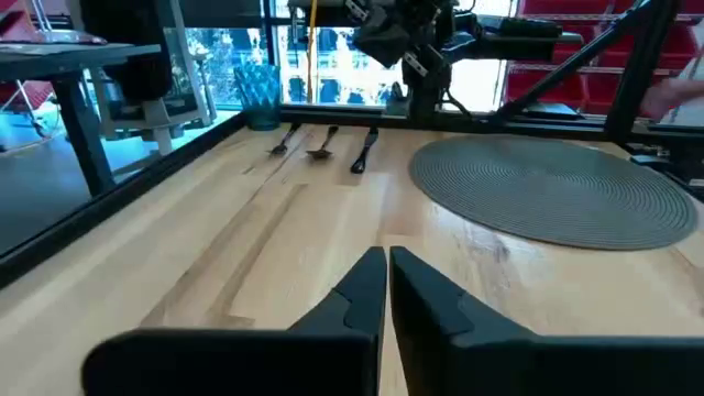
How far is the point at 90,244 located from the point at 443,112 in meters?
0.563

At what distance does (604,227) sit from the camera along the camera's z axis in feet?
1.213

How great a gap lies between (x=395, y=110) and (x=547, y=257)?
0.430 m

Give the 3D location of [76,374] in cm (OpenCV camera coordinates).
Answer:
(-18.3, 11.3, 23.1)

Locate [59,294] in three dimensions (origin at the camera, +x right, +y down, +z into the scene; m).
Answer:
(-0.244, 0.076, 0.291)

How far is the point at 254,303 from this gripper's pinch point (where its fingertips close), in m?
0.207

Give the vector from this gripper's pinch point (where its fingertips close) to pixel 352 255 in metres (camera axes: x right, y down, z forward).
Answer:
(-0.013, 0.032, 0.225)

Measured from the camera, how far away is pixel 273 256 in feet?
1.093

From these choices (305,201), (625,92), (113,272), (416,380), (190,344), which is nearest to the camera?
(190,344)

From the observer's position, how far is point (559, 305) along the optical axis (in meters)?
0.281

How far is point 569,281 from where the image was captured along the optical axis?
0.999 ft

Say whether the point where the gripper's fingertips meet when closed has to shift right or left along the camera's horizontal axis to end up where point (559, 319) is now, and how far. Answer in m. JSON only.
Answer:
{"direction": "right", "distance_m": 0.145}

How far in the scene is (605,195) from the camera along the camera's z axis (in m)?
0.429

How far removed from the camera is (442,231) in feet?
1.204

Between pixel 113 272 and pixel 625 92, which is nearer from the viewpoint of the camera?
pixel 113 272

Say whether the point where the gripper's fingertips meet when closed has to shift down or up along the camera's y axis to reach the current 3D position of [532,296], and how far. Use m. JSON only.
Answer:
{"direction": "down", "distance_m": 0.058}

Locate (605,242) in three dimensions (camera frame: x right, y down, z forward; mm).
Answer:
(247, 40, 348)

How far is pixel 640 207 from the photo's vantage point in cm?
40.5

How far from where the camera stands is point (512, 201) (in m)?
0.414

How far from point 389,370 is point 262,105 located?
53.8cm

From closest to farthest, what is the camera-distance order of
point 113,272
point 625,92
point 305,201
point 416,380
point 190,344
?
point 190,344 → point 416,380 → point 113,272 → point 305,201 → point 625,92

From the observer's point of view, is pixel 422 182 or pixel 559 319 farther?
pixel 422 182

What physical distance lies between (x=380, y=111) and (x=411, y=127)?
0.072 metres

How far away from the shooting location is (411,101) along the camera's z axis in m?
0.651

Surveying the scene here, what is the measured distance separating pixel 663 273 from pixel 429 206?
0.722ft

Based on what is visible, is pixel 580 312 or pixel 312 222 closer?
pixel 580 312

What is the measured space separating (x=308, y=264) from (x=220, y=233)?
4.19 inches
